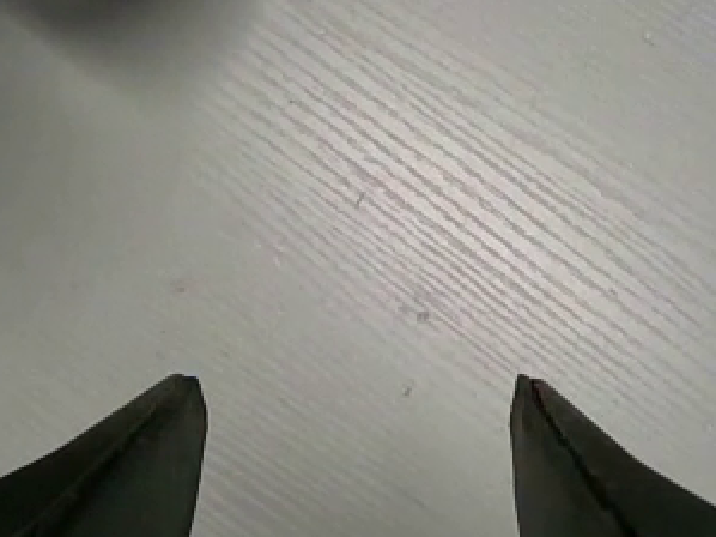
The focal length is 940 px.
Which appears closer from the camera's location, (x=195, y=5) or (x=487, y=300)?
(x=487, y=300)

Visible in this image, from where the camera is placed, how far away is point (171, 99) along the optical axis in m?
0.301

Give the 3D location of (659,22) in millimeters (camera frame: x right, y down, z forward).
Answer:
(93, -76, 288)

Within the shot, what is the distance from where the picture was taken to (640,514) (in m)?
0.090

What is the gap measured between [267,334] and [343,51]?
0.301 feet

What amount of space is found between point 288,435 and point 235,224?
0.219ft

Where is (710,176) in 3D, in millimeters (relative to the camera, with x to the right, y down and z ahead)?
(106, -28, 280)

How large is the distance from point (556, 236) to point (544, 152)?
2.6 centimetres

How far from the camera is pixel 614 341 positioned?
0.906 feet

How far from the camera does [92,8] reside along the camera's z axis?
1.012 ft

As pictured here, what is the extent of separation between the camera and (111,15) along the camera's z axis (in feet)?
1.008

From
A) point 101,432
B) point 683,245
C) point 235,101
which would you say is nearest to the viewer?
point 101,432

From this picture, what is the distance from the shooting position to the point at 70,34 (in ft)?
1.010

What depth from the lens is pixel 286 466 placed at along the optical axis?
11.07 inches

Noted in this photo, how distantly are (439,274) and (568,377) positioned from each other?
49mm

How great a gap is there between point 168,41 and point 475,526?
178 mm

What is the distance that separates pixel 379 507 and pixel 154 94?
147mm

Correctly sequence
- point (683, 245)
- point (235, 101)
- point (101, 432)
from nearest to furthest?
point (101, 432)
point (683, 245)
point (235, 101)

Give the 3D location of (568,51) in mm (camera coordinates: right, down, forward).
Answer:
(65, -67, 290)

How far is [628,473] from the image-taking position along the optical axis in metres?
0.103

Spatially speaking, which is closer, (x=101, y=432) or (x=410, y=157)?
(x=101, y=432)

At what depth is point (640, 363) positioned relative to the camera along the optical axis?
0.900ft

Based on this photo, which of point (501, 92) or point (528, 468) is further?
point (501, 92)
